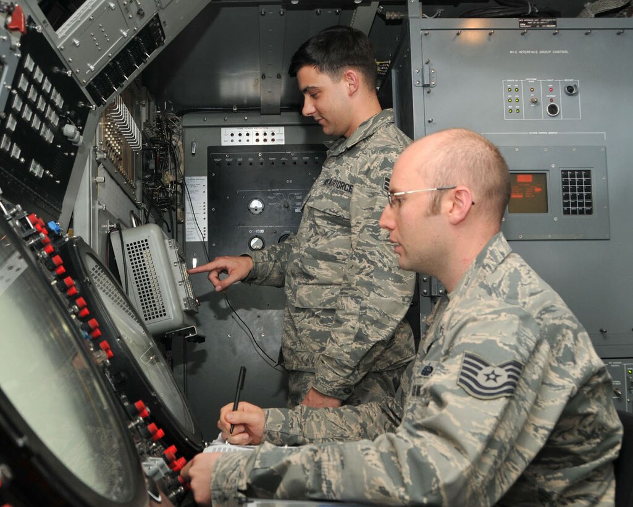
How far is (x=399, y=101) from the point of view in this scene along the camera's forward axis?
3.16 metres

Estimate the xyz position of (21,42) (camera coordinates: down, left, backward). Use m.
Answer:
(-0.56, 0.78, -1.71)

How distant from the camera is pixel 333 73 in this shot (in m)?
2.75

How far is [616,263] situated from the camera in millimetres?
2793

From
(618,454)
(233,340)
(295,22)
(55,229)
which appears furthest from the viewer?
(233,340)

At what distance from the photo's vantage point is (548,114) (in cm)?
284

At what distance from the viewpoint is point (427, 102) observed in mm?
2812

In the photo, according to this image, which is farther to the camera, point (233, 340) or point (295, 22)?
point (233, 340)

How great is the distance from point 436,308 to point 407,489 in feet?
2.55

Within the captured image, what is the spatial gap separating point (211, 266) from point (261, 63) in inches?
47.0

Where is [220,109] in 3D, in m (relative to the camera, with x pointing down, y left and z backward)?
(-0.91, 0.61, -4.05)

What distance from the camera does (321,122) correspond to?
2869 mm

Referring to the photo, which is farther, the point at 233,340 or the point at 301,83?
the point at 233,340

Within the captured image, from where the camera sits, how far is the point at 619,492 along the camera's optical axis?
1312 millimetres

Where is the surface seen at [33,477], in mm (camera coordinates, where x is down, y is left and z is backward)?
(273, 346, -788)

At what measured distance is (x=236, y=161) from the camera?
399 cm

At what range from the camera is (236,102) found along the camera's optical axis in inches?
156

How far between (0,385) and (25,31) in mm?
1168

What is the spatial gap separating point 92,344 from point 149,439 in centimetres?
26

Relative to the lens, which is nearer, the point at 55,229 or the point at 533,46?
the point at 55,229

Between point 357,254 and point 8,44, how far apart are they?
4.35 ft

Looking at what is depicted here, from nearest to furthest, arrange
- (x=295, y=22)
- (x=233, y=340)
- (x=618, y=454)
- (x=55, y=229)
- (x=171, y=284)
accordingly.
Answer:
(x=618, y=454), (x=55, y=229), (x=171, y=284), (x=295, y=22), (x=233, y=340)

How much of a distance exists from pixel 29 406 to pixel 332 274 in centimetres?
163
